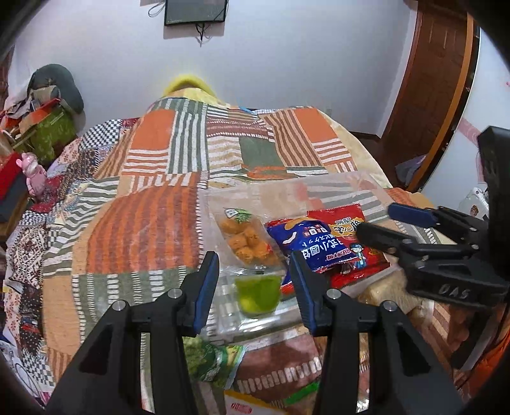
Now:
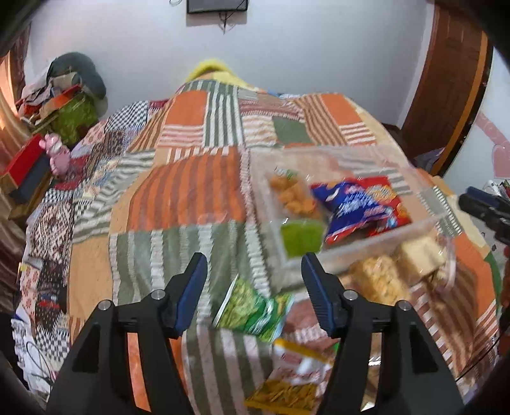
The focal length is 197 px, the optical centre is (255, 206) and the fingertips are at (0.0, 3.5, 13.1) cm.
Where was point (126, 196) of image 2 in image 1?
[86, 233]
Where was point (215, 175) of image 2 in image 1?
[169, 212]
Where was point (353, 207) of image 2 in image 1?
[314, 251]
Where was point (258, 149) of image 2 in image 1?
[220, 177]
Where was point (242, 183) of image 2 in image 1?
[196, 221]
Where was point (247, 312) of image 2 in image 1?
[197, 362]
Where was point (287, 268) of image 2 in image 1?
[238, 319]
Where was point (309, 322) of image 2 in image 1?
[263, 371]
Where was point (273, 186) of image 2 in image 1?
[223, 230]
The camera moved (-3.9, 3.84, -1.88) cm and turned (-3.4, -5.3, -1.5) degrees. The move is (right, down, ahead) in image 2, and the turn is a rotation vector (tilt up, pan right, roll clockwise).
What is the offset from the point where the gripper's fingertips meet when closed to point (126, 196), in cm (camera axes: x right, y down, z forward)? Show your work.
In image 1: (86, 233)
Lens distortion: too large to triangulate
Depth by eye ≈ 25.4 cm
Right of the camera ≈ -19.9 cm
Down from the camera ≈ -1.5 cm
Offset = (right, down, depth) - fingertips = (-19.9, -1.5, 25.4) - (0.0, 3.5, 13.1) = (-19.9, -5.0, 12.3) cm
Between the fingers? no
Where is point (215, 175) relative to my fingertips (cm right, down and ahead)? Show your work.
In image 1: (169, 212)
Lens distortion: too large to triangulate
Depth by eye ≈ 29.2 cm
Right of the camera ≈ -6.0 cm
Down from the camera ≈ -4.8 cm
Offset = (right, down, depth) - fingertips = (-6.0, -4.8, 29.2) - (0.0, 3.5, 13.1) = (-6.0, -8.3, 16.1) cm
Between the fingers? no
